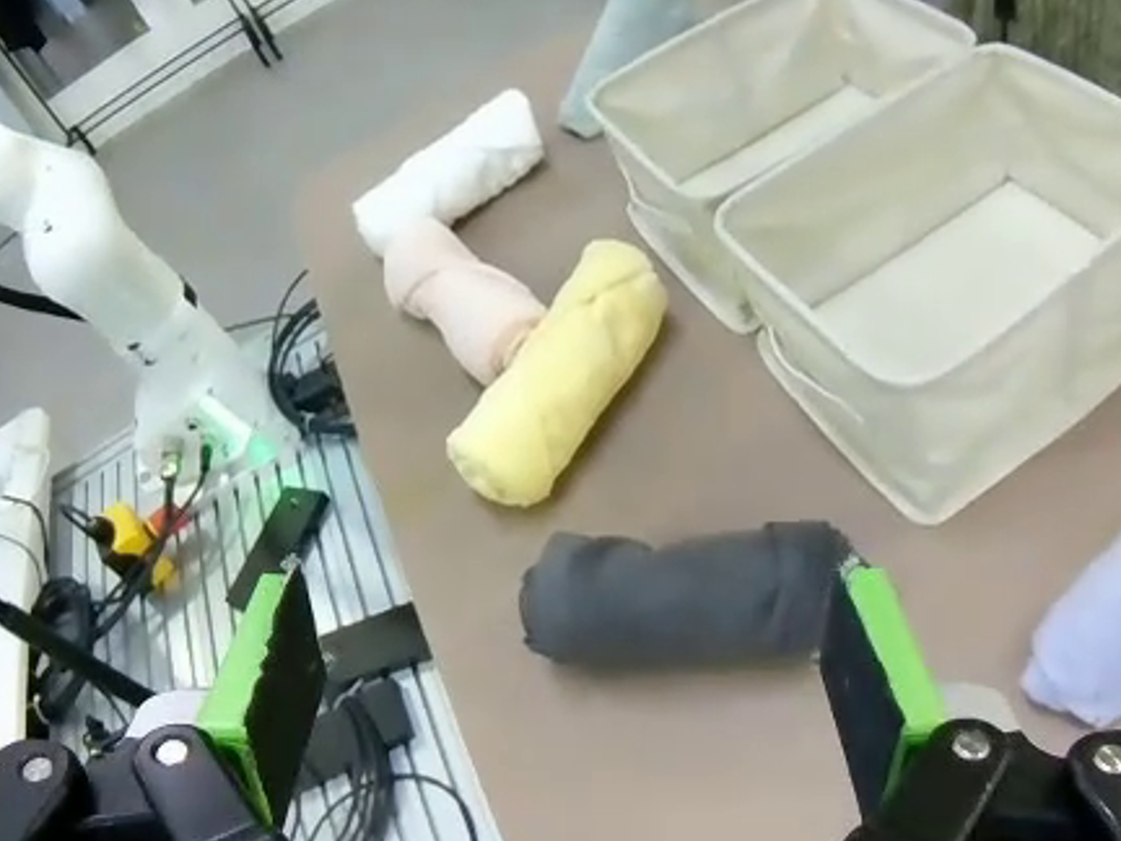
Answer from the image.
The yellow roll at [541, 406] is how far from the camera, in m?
The depth is 0.671 meters.
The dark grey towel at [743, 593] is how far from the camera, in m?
The depth is 0.509 meters.
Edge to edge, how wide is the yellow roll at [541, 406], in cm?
Around 7.7 centimeters, I'd say.
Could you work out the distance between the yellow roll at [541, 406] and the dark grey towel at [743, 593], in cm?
Roughly 22.0 centimeters.
